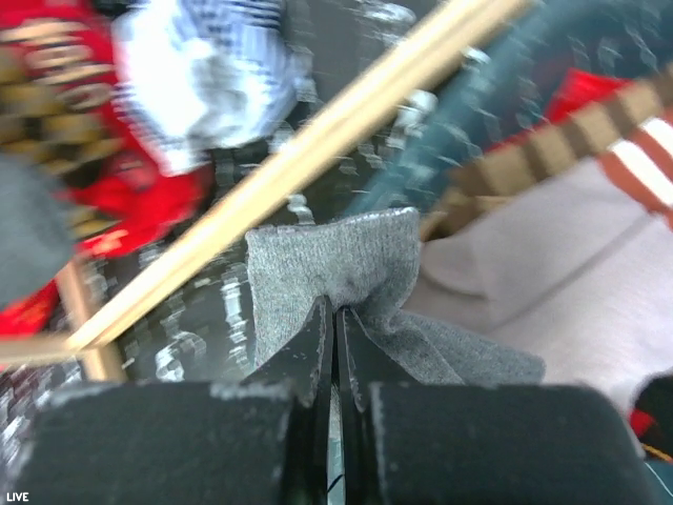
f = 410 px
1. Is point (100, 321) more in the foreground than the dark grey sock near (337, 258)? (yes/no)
no
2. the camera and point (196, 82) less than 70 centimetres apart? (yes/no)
yes
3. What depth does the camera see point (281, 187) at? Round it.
about 36 centimetres
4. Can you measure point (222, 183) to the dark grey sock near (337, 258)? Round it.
about 30 centimetres
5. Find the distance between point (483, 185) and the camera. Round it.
about 26 centimetres
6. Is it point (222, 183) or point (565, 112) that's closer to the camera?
point (565, 112)
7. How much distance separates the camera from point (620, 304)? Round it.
about 22 centimetres
